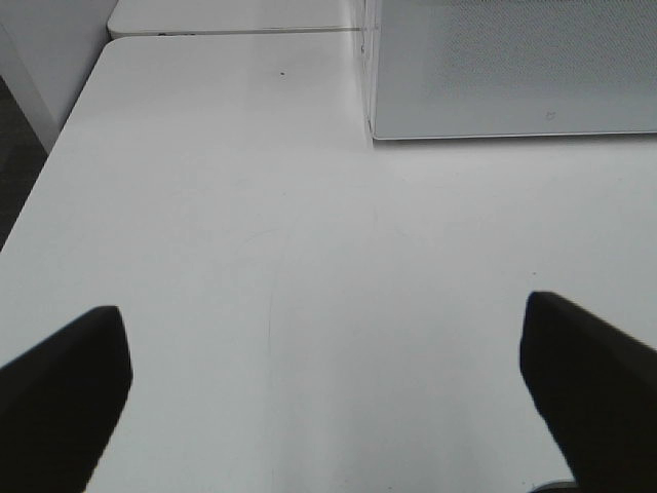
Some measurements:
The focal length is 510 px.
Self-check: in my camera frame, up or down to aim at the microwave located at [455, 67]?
Shift up.
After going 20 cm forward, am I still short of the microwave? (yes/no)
Yes
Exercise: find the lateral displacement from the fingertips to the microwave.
12.2 cm to the right.
